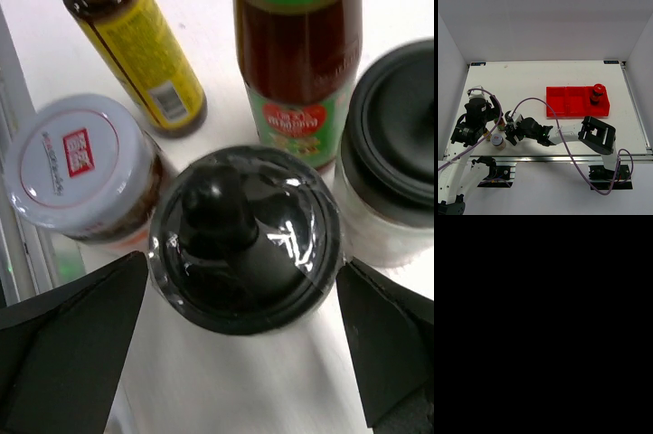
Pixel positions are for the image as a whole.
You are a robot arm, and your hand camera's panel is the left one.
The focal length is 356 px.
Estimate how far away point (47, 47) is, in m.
0.288
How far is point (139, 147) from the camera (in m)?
0.141
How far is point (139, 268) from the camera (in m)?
0.142
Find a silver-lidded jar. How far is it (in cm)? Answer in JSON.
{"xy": [79, 166], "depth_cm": 13.9}
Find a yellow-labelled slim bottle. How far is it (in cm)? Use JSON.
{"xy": [142, 59], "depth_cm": 17.5}
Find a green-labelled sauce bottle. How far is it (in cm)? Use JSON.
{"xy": [296, 63], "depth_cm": 12.6}
